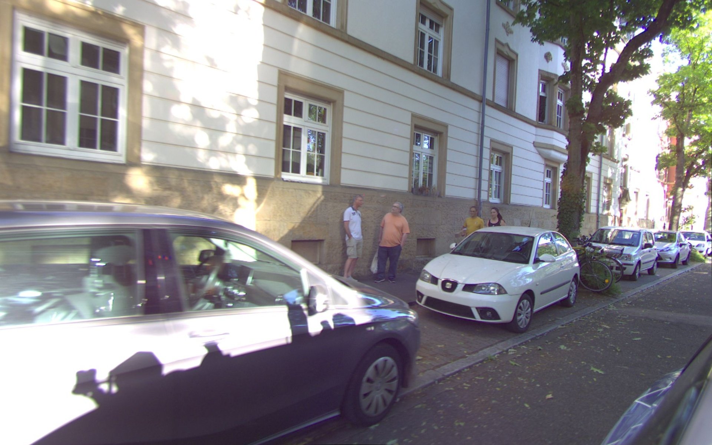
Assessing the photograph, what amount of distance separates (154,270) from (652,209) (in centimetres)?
3382

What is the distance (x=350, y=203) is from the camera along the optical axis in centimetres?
804

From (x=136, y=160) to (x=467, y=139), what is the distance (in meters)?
8.78

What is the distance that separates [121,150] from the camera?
5.49 metres

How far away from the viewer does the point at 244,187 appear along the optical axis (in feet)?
21.1

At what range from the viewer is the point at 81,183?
495 centimetres

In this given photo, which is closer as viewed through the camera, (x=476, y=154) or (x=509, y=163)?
(x=476, y=154)

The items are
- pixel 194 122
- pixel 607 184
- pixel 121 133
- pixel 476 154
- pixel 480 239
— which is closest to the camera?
pixel 121 133

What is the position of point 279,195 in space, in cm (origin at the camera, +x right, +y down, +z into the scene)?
(-135, -42, 690)

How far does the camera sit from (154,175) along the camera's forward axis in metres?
5.52

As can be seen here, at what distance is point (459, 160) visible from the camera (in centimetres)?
1075

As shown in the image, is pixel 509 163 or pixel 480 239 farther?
pixel 509 163

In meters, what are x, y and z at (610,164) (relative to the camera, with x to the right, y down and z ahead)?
(14.16, -2.85, 20.07)

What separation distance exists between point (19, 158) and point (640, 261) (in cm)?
1393

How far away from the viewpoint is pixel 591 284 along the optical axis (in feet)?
27.2

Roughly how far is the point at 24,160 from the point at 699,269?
791 inches

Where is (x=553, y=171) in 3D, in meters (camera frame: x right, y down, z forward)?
(8.67, -1.90, 15.75)

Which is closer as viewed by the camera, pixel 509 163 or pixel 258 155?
pixel 258 155

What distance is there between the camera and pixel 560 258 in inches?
246

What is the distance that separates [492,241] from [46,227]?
22.7 ft

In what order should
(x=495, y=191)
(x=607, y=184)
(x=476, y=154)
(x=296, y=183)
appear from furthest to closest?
1. (x=607, y=184)
2. (x=495, y=191)
3. (x=476, y=154)
4. (x=296, y=183)

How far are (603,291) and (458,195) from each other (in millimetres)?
4184

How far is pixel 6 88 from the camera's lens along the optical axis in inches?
177
